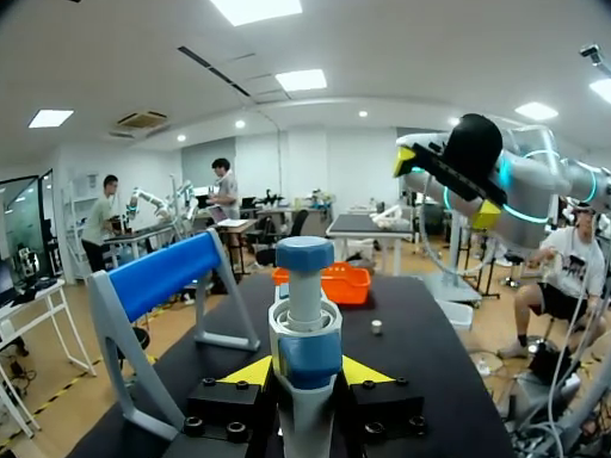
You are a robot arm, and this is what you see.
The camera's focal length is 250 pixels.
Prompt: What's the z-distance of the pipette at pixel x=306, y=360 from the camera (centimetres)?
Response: 7.5

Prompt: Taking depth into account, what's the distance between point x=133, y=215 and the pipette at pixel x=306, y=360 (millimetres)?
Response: 3182

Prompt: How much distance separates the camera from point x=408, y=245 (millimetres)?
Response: 4683

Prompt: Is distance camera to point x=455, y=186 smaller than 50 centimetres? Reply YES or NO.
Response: YES

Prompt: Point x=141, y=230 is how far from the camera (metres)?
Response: 3.081

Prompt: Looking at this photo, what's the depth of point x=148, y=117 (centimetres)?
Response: 330.4

